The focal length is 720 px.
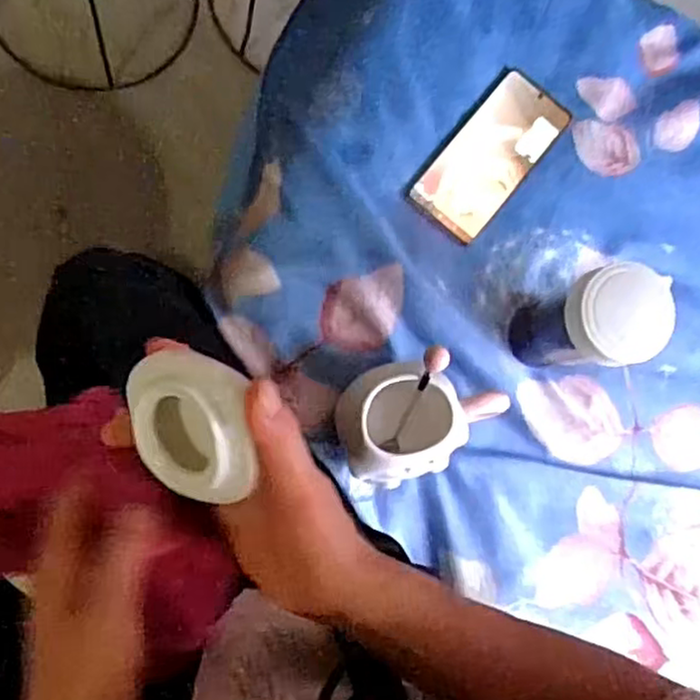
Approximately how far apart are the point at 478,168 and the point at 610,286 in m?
0.194

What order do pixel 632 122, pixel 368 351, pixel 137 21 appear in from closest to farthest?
1. pixel 368 351
2. pixel 632 122
3. pixel 137 21

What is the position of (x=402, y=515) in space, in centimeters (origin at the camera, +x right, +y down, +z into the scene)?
(4.4, 14.1, 60.4)

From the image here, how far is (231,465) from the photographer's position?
0.338 meters

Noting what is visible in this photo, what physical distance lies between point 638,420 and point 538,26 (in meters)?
0.366

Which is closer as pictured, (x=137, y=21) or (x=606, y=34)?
(x=606, y=34)

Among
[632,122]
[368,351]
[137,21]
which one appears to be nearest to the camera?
[368,351]

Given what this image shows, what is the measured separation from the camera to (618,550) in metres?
0.628

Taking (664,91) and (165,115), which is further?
(165,115)

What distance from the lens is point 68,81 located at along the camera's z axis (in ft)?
3.795

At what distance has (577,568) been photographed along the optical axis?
2.023ft

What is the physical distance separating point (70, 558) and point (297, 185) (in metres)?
0.376

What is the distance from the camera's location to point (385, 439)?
614 mm

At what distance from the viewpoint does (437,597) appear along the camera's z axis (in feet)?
1.222

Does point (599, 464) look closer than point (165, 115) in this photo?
Yes

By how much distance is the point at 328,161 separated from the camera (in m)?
0.617

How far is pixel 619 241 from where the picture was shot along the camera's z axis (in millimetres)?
661

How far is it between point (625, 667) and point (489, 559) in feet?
0.727

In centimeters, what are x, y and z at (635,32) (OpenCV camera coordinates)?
(26.2, -29.1, 69.0)

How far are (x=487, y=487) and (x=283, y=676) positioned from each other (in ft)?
0.877

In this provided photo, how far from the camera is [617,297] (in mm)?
512

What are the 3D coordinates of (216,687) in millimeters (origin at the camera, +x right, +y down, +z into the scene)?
(-78, 198, 408)

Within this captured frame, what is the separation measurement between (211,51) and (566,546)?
97.9 cm
